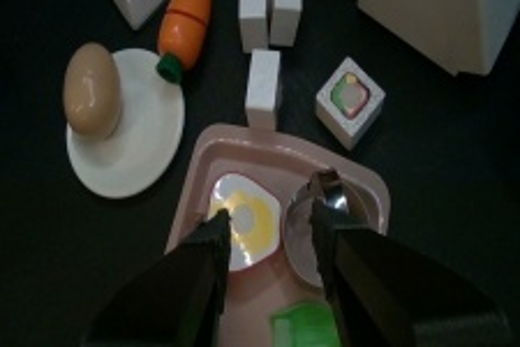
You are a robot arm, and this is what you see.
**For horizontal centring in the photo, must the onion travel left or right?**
right

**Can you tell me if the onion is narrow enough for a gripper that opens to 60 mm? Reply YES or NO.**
YES

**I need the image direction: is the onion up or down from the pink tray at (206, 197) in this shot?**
up

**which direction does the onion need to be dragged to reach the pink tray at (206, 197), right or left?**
right

